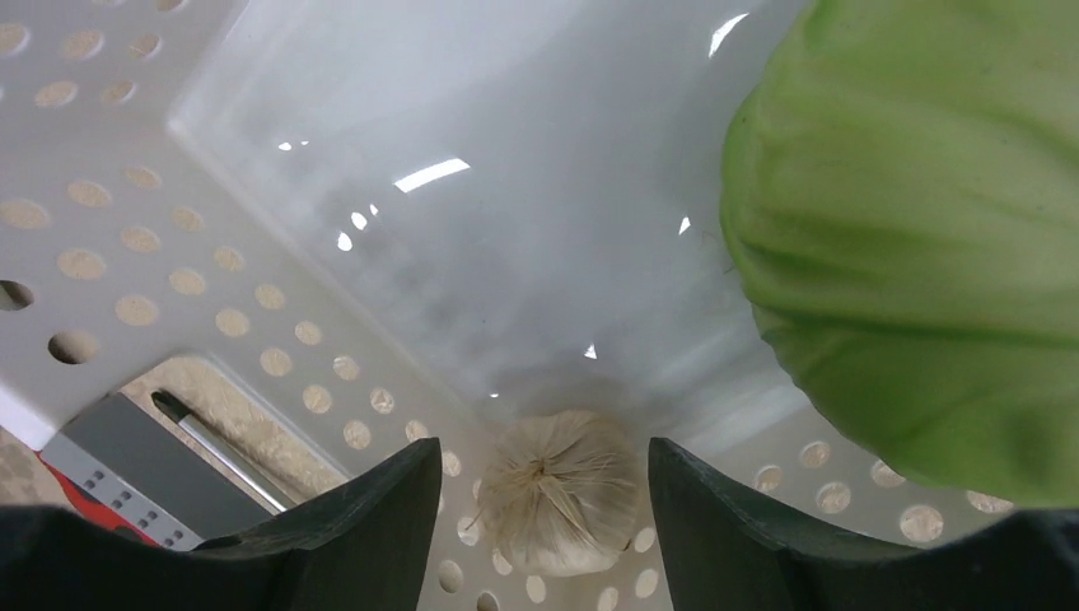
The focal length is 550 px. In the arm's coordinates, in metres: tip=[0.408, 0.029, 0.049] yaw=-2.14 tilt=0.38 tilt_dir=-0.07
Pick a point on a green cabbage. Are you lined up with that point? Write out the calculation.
Green cabbage: at (901, 206)
Spot straight below the gripper: (561, 379)
Error right in the image ≈ 0.053 m
Error up in the image ≈ 0.077 m
Image right, in the arm's axes = (cos(yaw), sin(yaw)) = (cos(-2.14), sin(-2.14)) = (-0.539, -0.842)
Image up, in the arm's axes = (-sin(yaw), cos(yaw)) = (0.842, -0.539)
Move = error right × image right + error up × image up = 0.053 × (-0.539, -0.842) + 0.077 × (0.842, -0.539) = (0.036, -0.086) m
Target = tip + move = (0.408, 0.029) + (0.036, -0.086) = (0.444, -0.057) m
Length of the move = √(0.036² + (-0.086)²) = 0.093 m
Lined up (within 0.02 m)? 0.093 ≥ 0.02, so no
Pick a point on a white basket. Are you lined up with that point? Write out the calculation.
White basket: at (518, 287)
Spot straight below the gripper: (561, 379)
Error right in the image ≈ -0.013 m
Error up in the image ≈ 0.031 m
Image right, in the arm's axes = (cos(yaw), sin(yaw)) = (cos(-2.14), sin(-2.14)) = (-0.539, -0.842)
Image up, in the arm's axes = (-sin(yaw), cos(yaw)) = (0.842, -0.539)
Move = error right × image right + error up × image up = -0.013 × (-0.539, -0.842) + 0.031 × (0.842, -0.539) = (0.033, -0.006) m
Target = tip + move = (0.408, 0.029) + (0.033, -0.006) = (0.441, 0.023) m
Length of the move = √(0.033² + (-0.006)²) = 0.034 m
Lined up (within 0.02 m)? 0.034 ≥ 0.02, so no
